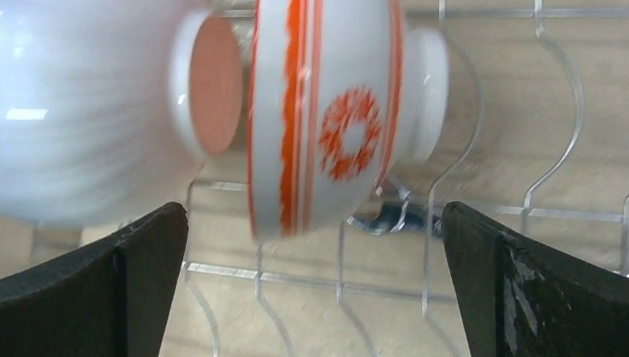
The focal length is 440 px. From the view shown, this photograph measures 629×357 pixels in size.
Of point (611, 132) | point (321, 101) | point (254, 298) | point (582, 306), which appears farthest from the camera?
point (254, 298)

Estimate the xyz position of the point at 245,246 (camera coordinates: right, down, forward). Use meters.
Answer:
(-0.040, 0.040, 0.258)

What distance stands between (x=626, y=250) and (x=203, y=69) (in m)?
0.214

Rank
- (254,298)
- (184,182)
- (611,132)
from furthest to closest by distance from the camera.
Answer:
(254,298) → (611,132) → (184,182)

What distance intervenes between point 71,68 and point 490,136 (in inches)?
7.53

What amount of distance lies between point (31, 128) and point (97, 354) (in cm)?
7.2

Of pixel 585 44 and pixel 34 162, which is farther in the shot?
pixel 585 44

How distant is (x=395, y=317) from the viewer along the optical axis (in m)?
0.238

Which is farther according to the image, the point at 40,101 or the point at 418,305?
the point at 418,305

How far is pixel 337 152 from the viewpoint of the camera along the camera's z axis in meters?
0.119

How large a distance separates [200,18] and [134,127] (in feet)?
0.144

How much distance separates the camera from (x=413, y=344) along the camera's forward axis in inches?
9.30

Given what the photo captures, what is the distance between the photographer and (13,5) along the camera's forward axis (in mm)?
121

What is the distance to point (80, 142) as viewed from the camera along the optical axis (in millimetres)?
131

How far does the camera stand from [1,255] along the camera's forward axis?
0.979 ft

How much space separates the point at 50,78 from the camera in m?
0.124

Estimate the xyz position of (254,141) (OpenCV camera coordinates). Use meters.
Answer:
(-0.015, -0.010, 0.113)

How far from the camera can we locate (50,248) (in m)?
0.290

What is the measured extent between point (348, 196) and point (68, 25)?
9.6cm

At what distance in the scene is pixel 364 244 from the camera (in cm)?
24.2

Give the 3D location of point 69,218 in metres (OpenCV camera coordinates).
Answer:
(-0.083, 0.014, 0.149)

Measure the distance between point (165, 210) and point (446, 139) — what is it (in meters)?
0.155

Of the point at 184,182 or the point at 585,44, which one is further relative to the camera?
the point at 585,44
